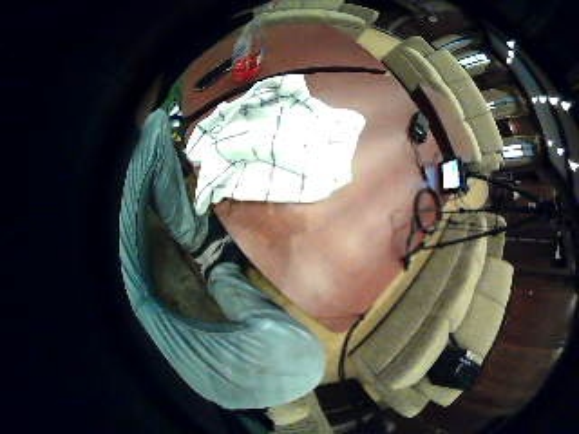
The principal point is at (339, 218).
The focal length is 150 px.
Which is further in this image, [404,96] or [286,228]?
[404,96]

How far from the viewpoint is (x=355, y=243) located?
12.01 inches

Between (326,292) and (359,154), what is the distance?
30.5 cm

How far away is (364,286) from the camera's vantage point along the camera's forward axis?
31.4cm

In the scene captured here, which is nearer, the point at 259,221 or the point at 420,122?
the point at 259,221

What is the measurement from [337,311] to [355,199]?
0.25m

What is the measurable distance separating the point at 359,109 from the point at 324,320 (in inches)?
20.81

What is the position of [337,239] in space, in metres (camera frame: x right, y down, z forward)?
(-0.004, 0.041, 0.288)

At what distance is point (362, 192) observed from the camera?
315mm

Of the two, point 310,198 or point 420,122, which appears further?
point 420,122

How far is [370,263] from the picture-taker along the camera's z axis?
1.055ft

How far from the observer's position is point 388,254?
34.5 centimetres

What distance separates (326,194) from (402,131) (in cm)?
35.2

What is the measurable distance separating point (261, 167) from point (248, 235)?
0.12 meters

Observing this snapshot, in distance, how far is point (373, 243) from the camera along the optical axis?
0.33 meters

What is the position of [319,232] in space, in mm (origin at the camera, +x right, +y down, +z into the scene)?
(-38, 25, 274)

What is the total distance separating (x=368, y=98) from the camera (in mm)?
345

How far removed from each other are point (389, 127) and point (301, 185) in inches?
12.87

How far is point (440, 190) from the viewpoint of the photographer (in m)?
0.46

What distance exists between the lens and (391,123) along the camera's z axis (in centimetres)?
37.5

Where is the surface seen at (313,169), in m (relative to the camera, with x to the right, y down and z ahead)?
(-0.046, -0.089, 0.254)
